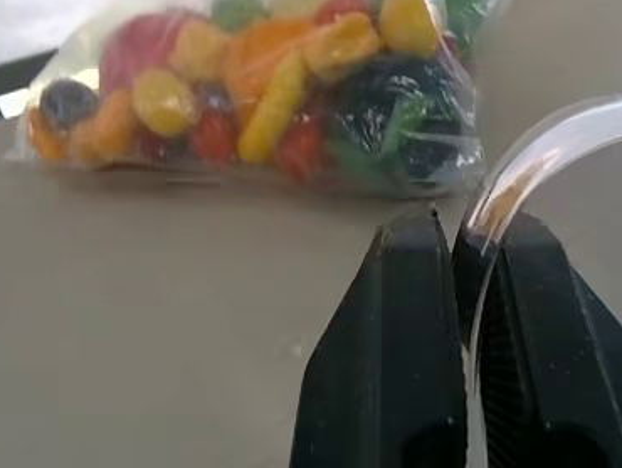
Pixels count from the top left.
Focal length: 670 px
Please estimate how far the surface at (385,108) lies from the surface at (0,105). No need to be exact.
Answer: 533 mm.
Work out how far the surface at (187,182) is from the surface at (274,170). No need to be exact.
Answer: 56 mm.
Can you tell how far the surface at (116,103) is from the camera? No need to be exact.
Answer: 340 mm.
